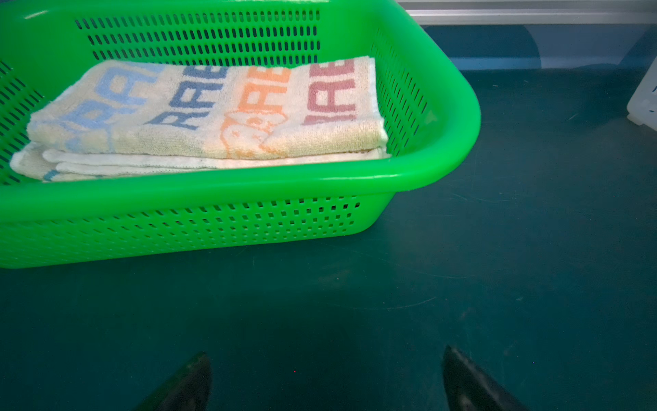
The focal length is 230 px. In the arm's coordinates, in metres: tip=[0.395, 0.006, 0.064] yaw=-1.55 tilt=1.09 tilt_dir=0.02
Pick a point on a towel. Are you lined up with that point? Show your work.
Towel: at (238, 113)
Spot straight below the gripper: (322, 361)
Error right in the picture ≈ -0.072 m
Error up in the picture ≈ 0.168 m
Picture right, in the arm's axes = (cos(yaw), sin(yaw)) = (cos(-1.55), sin(-1.55)) = (0.021, -1.000)
Picture up, in the arm's axes = (-sin(yaw), cos(yaw)) = (1.000, 0.021)
Move = error right × picture right + error up × picture up = -0.072 × (0.021, -1.000) + 0.168 × (1.000, 0.021) = (0.166, 0.076) m
Goal = tip + move = (0.395, 0.006) + (0.166, 0.076) = (0.561, 0.082) m
Length of the move = √(0.166² + 0.076²) = 0.183 m
Lined up (within 0.02 m)? 0.183 ≥ 0.02, so no
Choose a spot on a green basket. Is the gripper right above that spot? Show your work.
Green basket: at (213, 201)
Spot straight below the gripper: (322, 361)
Error right in the picture ≈ -0.051 m
Error up in the picture ≈ 0.054 m
Picture right, in the arm's axes = (cos(yaw), sin(yaw)) = (cos(-1.55), sin(-1.55)) = (0.021, -1.000)
Picture up, in the arm's axes = (-sin(yaw), cos(yaw)) = (1.000, 0.021)
Move = error right × picture right + error up × picture up = -0.051 × (0.021, -1.000) + 0.054 × (1.000, 0.021) = (0.053, 0.052) m
Goal = tip + move = (0.395, 0.006) + (0.053, 0.052) = (0.448, 0.058) m
Length of the move = √(0.053² + 0.052²) = 0.074 m
Lined up (within 0.02 m)? 0.074 ≥ 0.02, so no
